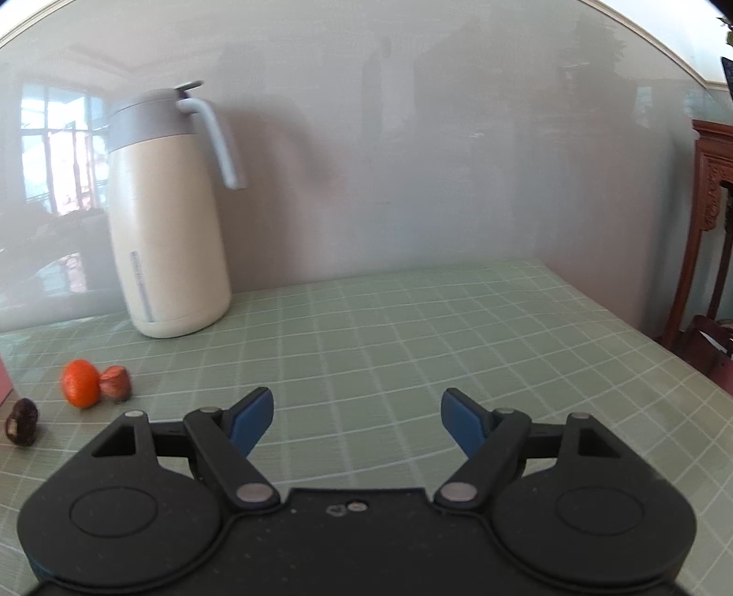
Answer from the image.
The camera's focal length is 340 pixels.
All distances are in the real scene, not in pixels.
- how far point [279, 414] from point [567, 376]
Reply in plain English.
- They're about 22.3cm apart.
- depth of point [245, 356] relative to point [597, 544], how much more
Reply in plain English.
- by 25.5cm
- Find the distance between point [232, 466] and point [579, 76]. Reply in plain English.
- Around 68.0cm, point to point.
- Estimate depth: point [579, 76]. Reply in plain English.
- Looks like 42.2cm.
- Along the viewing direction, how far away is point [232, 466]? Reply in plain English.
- 6.2cm or so.
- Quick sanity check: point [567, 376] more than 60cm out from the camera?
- nope
